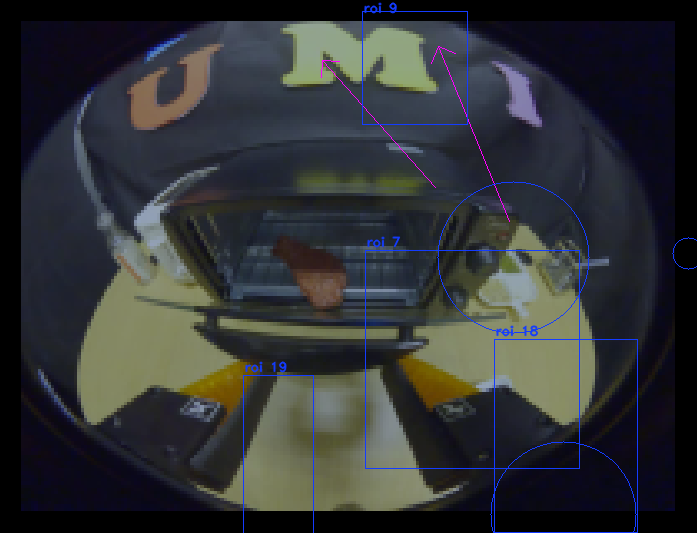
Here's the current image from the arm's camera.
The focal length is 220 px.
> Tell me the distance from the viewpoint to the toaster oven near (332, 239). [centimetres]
34.0
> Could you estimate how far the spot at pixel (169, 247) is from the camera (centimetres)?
24.2
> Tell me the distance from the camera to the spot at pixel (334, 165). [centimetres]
19.6
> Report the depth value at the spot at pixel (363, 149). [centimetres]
25.4
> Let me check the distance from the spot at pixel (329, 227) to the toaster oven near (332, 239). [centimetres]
3.9
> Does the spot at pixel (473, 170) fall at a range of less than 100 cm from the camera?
yes
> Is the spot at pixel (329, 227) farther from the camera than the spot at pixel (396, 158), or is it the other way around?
spot at pixel (329, 227)
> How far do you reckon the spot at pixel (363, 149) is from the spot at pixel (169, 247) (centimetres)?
31.9
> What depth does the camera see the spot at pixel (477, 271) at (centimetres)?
18.8
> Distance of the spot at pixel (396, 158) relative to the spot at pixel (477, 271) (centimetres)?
17.0
